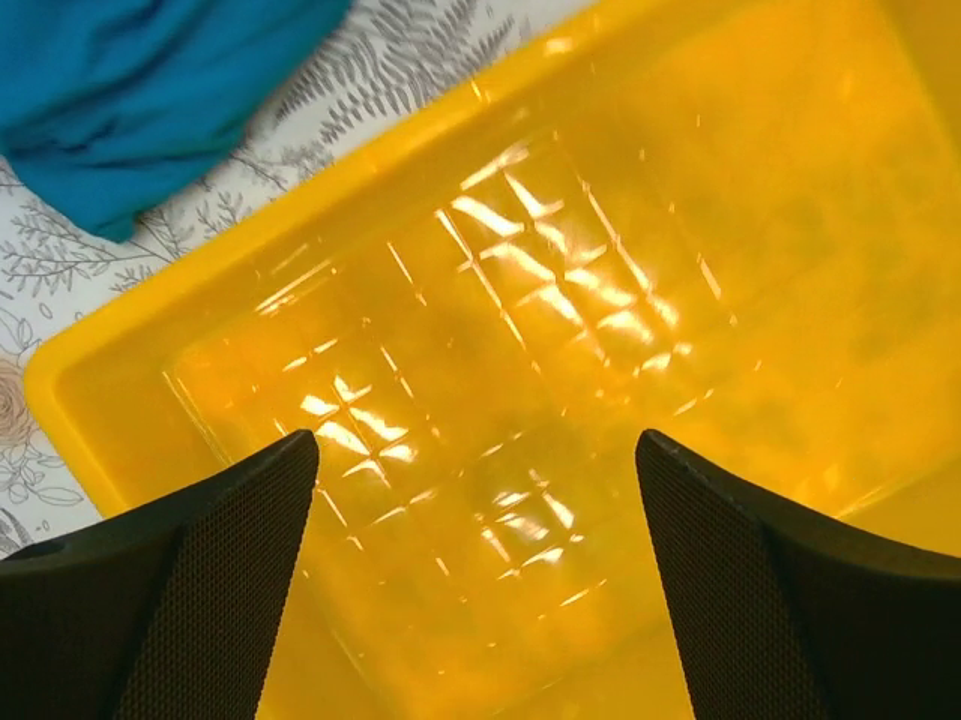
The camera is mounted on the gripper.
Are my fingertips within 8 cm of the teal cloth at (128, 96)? No
